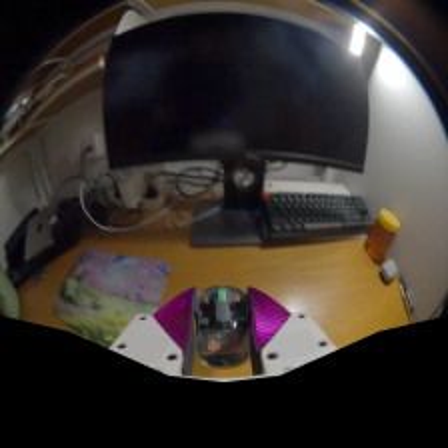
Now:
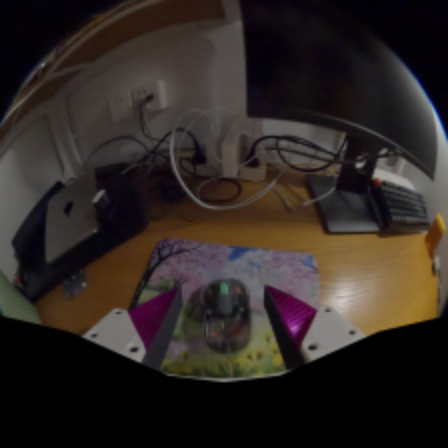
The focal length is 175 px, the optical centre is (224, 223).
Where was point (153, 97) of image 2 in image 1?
[91, 147]
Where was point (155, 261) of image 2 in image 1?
[77, 262]
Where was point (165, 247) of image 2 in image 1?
[84, 254]
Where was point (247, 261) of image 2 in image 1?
[122, 264]
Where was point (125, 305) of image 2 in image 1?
[60, 286]
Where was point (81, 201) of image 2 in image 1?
[47, 223]
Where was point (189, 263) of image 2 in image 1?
[93, 264]
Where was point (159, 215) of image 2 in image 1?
[87, 235]
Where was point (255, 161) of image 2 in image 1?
[154, 193]
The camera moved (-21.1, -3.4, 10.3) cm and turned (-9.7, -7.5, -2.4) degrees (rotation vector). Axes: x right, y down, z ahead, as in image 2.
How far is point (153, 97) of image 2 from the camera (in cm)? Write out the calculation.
Same point in image 1: (91, 147)
Lens distortion: too large to triangulate
Estimated depth ≈ 32.6 cm
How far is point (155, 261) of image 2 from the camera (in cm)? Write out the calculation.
Same point in image 1: (77, 262)
Lens distortion: too large to triangulate
Estimated depth ≈ 26.0 cm
